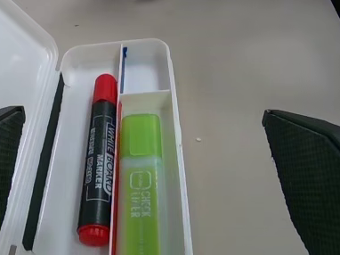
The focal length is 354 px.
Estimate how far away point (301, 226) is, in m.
0.083
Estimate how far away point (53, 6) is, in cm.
36.9
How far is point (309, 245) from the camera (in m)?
0.080
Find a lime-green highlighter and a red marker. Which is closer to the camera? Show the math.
Lime-green highlighter: pixel (143, 206), depth ~ 19.3 cm
Red marker: pixel (96, 159), depth ~ 21.7 cm
Comparison: 19.3 < 21.7
Answer: lime-green highlighter
